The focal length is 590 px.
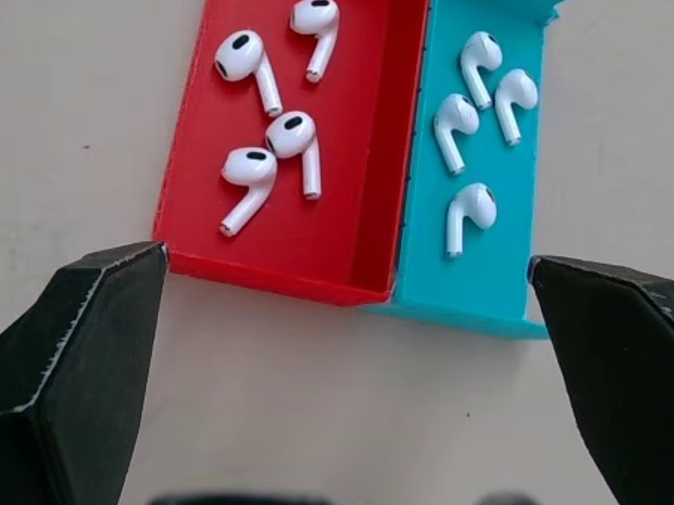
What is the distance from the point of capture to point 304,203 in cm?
21.0

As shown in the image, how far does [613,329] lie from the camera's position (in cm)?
8.0

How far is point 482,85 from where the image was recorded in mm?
242

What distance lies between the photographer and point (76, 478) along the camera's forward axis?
6.4 centimetres

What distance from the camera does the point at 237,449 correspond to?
19.1 centimetres

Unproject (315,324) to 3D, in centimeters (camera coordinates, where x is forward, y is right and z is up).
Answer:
(20.8, -0.8, -2.5)

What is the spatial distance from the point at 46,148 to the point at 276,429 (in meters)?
0.119

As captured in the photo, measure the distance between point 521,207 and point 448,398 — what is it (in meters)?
0.084

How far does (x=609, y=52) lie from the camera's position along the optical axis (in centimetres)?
28.0

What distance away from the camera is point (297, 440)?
198mm

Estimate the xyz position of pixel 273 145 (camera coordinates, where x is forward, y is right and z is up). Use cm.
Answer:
(20.2, -2.2, 3.7)

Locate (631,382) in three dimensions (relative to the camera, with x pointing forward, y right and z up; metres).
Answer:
(0.077, 0.038, -0.017)

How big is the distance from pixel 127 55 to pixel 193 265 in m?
0.083

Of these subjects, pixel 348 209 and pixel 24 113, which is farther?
pixel 348 209

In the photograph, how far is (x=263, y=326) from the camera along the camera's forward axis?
0.201 metres

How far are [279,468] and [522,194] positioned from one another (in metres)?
0.145

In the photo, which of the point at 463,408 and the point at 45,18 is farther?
the point at 463,408

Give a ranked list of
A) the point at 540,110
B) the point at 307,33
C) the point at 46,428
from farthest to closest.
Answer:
the point at 540,110
the point at 307,33
the point at 46,428

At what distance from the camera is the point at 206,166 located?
0.654 feet

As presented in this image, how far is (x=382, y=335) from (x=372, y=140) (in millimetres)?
73

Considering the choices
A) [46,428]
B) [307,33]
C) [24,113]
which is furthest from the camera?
[307,33]

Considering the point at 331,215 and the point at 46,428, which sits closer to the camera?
the point at 46,428

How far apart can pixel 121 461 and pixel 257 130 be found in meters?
0.147
